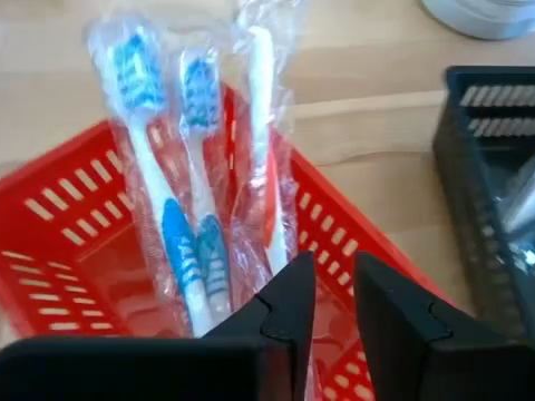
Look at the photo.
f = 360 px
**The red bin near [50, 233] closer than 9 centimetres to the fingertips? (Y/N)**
N.

